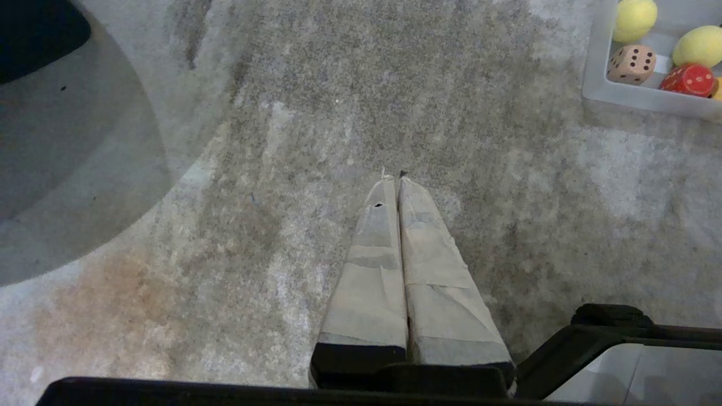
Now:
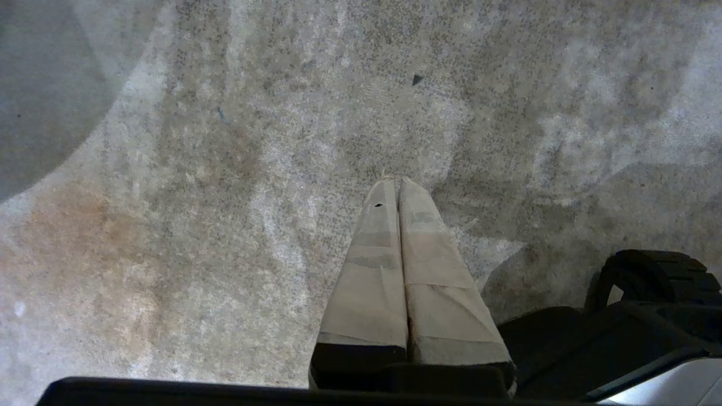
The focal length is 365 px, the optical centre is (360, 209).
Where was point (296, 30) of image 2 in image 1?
[315, 140]
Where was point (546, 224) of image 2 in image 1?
[515, 287]
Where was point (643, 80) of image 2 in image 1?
[567, 175]
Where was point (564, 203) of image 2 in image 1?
[526, 269]
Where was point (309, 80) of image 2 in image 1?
[322, 174]
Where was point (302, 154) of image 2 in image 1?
[314, 229]
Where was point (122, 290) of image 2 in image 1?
[140, 352]
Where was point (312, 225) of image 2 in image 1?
[319, 289]
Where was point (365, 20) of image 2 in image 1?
[365, 134]
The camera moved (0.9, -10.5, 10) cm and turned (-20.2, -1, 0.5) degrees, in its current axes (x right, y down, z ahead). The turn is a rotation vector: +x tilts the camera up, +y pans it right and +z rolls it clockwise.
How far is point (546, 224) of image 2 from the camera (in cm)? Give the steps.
In image 1: (515, 287)
Lens distortion: small
Without the rotation = (515, 287) rotated by (20.2, 1, -0.5) degrees = (521, 156)
Disparity in y = 156 - 224 = -68 px
Pixels from centre = 156 - 209 = -53 px
Depth = (focal length * move down - pixels from centre * move ahead) / disparity = (365 * (-10.5) - (-53) * 10) / (-68) = (-3832.5 - (-530)) / (-68) = -3302.5 / (-68) = 48.6 cm
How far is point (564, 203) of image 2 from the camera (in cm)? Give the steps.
In image 1: (526, 269)
Lens distortion: small
Without the rotation = (526, 269) rotated by (20.2, 1, -0.5) degrees = (535, 137)
Disparity in y = 137 - 203 = -66 px
Pixels from centre = 137 - 209 = -72 px
Depth = (focal length * move down - pixels from centre * move ahead) / disparity = (365 * (-10.5) - (-72) * 10) / (-66) = (-3832.5 - (-720)) / (-66) = -3112.5 / (-66) = 47.2 cm
